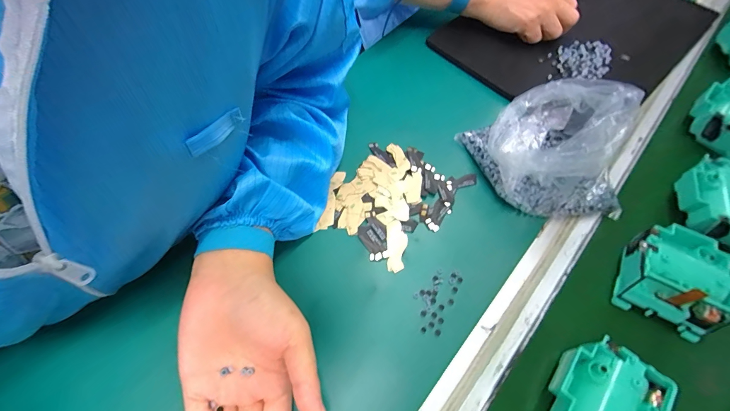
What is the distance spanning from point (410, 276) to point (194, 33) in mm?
240

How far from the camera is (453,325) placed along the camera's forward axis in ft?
0.920

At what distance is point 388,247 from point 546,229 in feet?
0.522

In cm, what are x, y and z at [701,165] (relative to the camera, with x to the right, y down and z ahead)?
(34.2, -4.1, 33.4)

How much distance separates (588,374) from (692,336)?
0.415 ft

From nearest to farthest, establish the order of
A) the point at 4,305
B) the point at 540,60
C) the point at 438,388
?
1. the point at 4,305
2. the point at 438,388
3. the point at 540,60

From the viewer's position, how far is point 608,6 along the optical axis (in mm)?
567

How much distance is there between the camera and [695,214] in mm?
324

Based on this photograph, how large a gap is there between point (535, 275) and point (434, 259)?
0.310 feet

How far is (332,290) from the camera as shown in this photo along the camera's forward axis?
0.303m

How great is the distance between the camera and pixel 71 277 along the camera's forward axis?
186 mm

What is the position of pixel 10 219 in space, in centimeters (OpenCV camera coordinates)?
(-17.7, 0.7, 16.3)

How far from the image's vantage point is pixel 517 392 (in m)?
0.282

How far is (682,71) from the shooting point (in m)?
0.427

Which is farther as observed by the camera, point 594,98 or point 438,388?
point 594,98

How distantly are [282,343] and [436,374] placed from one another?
0.422 ft

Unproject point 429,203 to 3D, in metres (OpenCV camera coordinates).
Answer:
(0.065, -0.002, 0.335)

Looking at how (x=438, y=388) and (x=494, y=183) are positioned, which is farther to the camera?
(x=494, y=183)

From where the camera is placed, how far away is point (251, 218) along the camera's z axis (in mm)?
262

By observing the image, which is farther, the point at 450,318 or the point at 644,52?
the point at 644,52

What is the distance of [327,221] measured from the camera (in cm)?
32.4

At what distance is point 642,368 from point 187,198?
351 mm

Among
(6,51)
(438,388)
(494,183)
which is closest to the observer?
(6,51)
